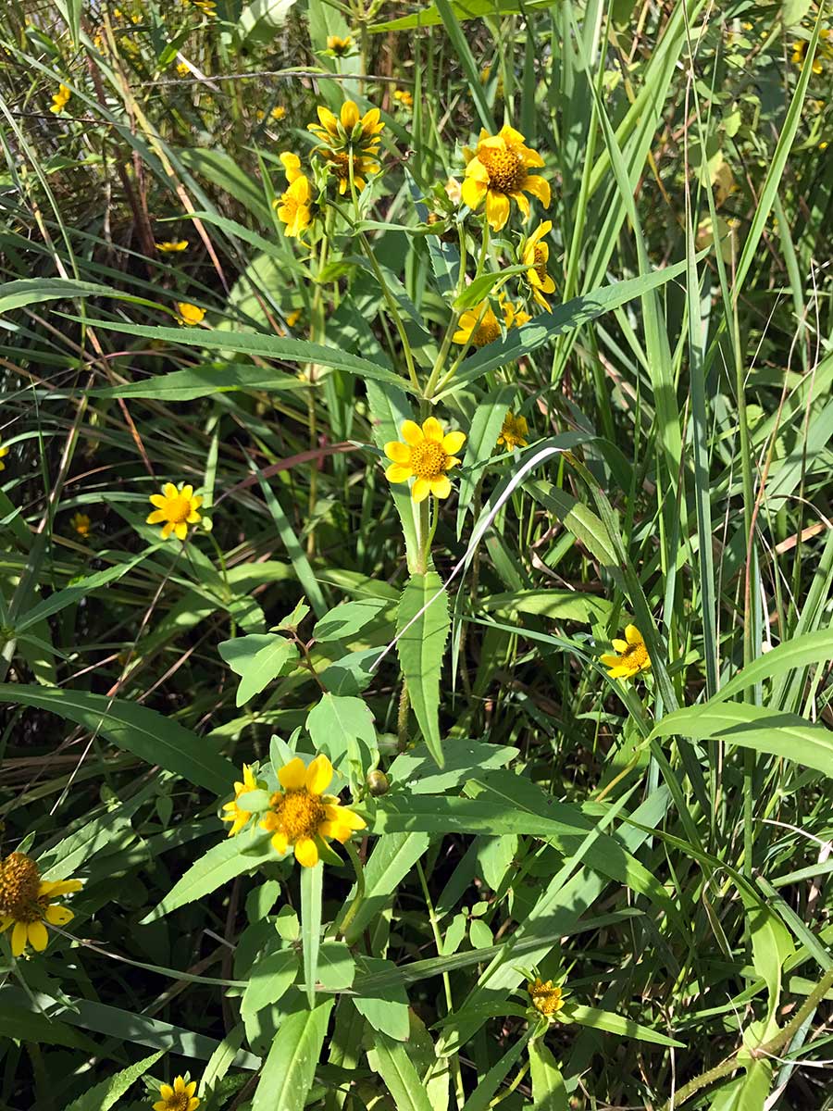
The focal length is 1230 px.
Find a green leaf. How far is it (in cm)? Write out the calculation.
Pixel: (423, 651)
Opposite edges: (421, 576), (441, 767)
Span in pixels = sqrt((441 - 421)^2 + (767 - 576)^2) = 192 px
True span: about 7.5 cm
Depth = focal length * true span / span in pixels = 1230 * 7.5 / 192 = 48.0 cm
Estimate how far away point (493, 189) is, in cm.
52.8
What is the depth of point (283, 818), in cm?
45.8
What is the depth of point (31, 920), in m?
0.542
